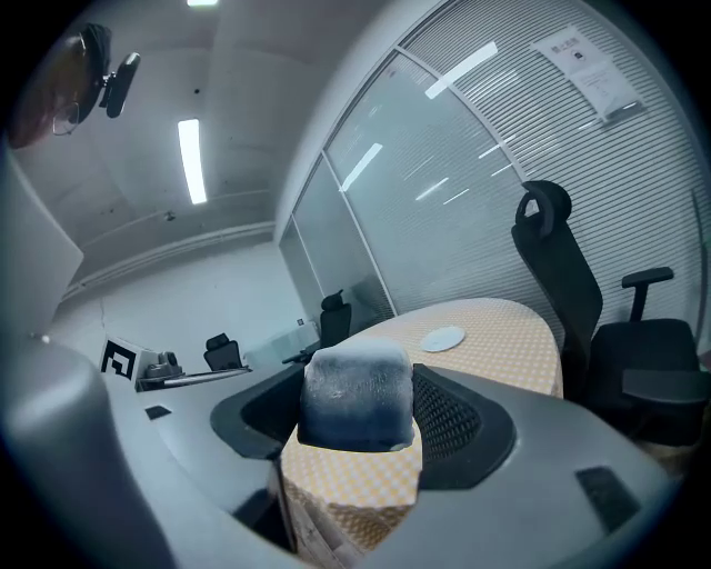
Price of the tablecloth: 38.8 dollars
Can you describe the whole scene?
This is a wide fisheye view of an indoor office-like room with white walls, ceiling lights and a glass partition with blinds. A table with a yellow and white checked cloth has a pale round item on it, and black office chairs stand around the room. In the foreground, grey and black gripper parts surround a dark blue-grey object.
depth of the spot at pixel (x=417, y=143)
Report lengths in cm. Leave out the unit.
78.6
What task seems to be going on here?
A gripper seems to be holding or moving a dark blue-grey object over a table with a checked cloth.
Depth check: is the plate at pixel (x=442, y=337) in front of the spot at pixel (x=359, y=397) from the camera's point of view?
No
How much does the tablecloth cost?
38.8 dollars
